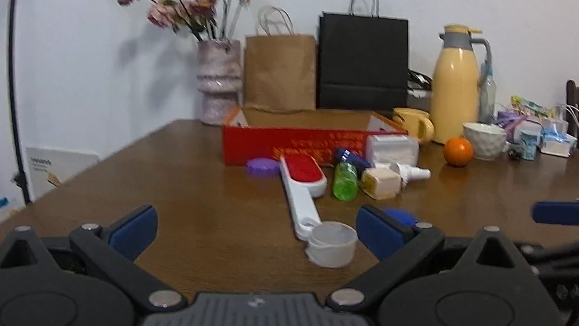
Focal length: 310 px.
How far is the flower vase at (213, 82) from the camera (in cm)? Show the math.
True span ≈ 12.2 cm
Endpoints: (197, 83), (241, 82)
Apparent span = √((241 − 197)² + (83 − 82)²) = 44 px
Distance = focal length × true span ÷ apparent span = 310 × 12.2 ÷ 44 = 86.0 cm
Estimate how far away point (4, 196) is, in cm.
119.1
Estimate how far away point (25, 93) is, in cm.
105.5
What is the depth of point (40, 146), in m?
1.097
